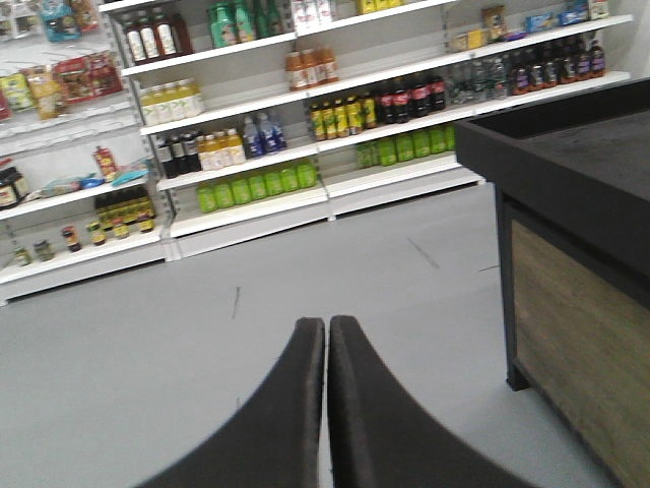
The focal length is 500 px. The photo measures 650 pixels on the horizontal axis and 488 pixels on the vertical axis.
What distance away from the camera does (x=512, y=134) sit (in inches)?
46.45

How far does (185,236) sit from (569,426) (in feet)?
6.983

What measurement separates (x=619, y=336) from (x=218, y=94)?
252.2cm

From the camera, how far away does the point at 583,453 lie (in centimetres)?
115.6

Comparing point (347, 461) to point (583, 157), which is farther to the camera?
point (583, 157)

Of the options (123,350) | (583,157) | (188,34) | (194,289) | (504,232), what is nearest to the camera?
(583,157)

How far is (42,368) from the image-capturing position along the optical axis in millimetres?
2019

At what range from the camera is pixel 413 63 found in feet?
9.261

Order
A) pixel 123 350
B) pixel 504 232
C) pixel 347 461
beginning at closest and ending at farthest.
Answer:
pixel 347 461 → pixel 504 232 → pixel 123 350

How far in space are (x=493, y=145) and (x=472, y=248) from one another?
1231 millimetres

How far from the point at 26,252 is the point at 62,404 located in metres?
1.366

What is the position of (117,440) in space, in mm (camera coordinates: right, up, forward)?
(-614, -634, 1531)

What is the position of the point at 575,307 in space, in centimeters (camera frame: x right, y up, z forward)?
(48.6, -14.9, 97.2)

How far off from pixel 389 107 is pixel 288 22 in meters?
0.718

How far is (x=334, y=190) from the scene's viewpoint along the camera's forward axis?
283.9cm

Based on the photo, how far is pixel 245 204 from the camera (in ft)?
9.636

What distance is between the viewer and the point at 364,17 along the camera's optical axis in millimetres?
2590

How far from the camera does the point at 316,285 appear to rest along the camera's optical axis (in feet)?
7.117

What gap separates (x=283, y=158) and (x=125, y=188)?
0.980 metres

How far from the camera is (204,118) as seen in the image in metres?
2.643

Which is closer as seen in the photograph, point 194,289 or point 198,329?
point 198,329

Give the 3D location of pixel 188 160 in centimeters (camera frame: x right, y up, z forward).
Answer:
(-73.6, 38.4, 278.6)

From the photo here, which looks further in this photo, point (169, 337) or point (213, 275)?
point (213, 275)
